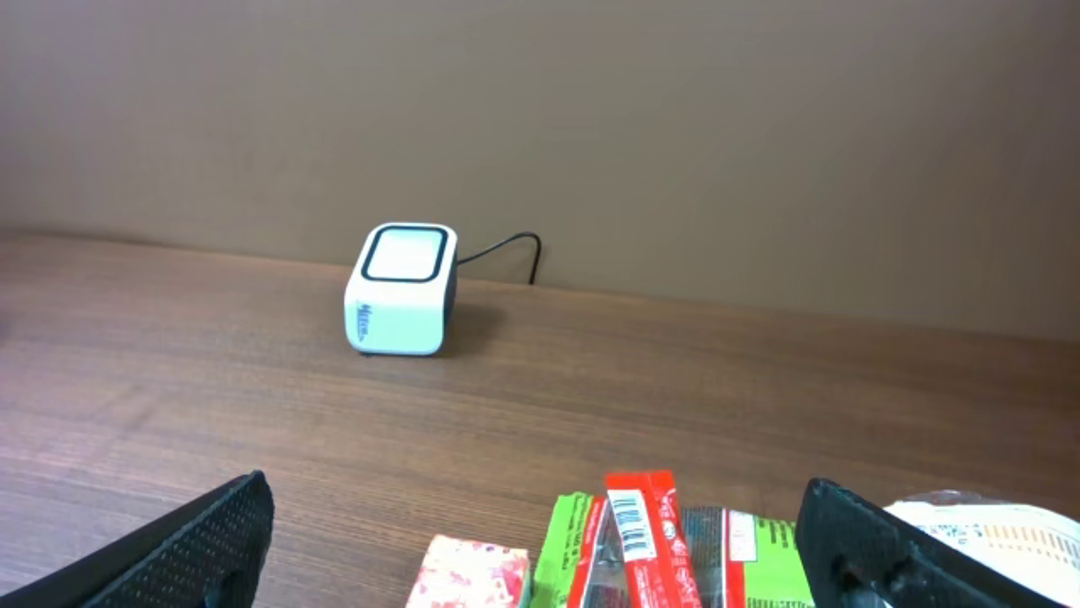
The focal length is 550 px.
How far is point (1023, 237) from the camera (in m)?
0.526
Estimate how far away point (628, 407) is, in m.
0.433
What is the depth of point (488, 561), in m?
0.243
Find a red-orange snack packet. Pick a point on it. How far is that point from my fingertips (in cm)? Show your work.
Where the fingertips would meet: pixel (533, 503), depth: about 9.5 cm
Red-orange snack packet: pixel (643, 497), depth: about 25.9 cm
Forward = object depth - fingertip depth = 25.9 - 9.5 = 16.4 cm
Right of the fingertips: about 5.2 cm
Down from the fingertips: about 5.8 cm
Straight-line distance = sqrt(forward^2 + right^2 + down^2) = sqrt(16.4^2 + 5.2^2 + 5.8^2) = 18.2 cm
